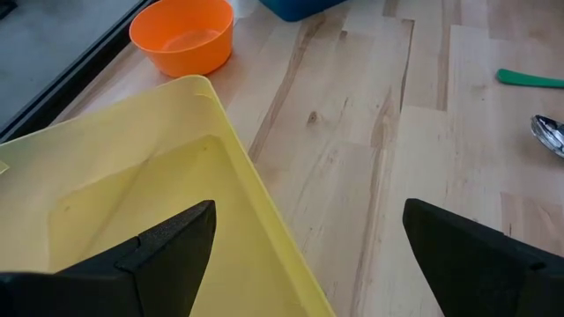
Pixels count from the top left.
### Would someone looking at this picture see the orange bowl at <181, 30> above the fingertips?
yes

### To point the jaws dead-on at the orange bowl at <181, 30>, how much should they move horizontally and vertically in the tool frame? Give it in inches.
5.8 in to the left, 3.5 in up

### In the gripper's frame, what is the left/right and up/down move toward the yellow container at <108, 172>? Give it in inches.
6.9 in to the left, 1.8 in down

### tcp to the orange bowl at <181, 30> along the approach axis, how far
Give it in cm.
31.1 cm

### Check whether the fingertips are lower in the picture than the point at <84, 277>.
no

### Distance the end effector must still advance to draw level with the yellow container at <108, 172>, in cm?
15.0 cm

